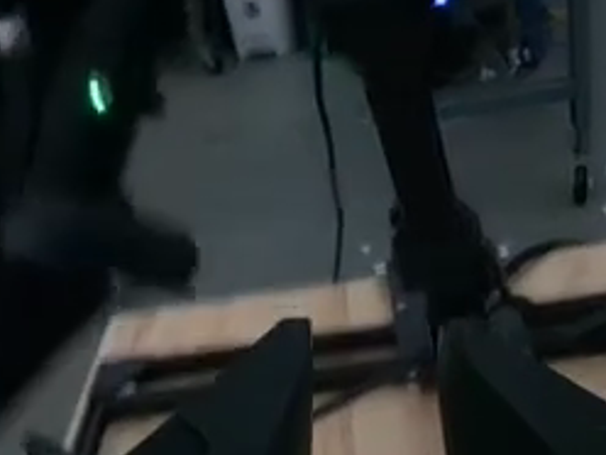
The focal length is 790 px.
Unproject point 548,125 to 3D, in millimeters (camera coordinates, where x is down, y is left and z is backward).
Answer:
(-414, -1004, -3210)

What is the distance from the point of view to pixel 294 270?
2.72 metres

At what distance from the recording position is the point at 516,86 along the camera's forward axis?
322.5 centimetres

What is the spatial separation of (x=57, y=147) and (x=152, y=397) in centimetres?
56.4

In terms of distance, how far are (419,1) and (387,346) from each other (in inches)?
15.81

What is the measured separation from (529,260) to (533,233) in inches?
67.24

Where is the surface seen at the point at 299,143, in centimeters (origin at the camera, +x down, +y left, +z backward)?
(-38.9, 1.5, -366.1)

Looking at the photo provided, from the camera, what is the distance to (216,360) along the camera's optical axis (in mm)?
844

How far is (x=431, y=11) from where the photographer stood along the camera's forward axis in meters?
0.56

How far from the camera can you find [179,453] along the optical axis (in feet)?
0.22

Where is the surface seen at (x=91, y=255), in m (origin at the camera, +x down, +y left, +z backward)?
(0.009, 0.065, -0.247)

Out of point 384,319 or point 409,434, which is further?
point 384,319

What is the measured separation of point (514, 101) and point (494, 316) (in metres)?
2.39

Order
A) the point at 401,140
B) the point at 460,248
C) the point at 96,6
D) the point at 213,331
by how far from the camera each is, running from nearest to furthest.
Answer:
the point at 96,6
the point at 401,140
the point at 460,248
the point at 213,331

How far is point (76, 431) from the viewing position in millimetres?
789

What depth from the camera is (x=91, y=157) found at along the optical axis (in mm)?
297

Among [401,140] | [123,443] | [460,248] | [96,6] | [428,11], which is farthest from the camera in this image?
[123,443]

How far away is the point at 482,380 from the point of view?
85mm

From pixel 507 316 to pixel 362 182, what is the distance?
97.63 inches

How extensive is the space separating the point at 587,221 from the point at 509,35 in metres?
1.31

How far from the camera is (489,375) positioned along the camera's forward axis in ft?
0.28

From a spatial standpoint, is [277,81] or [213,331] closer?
[213,331]

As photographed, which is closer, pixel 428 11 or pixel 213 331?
pixel 428 11
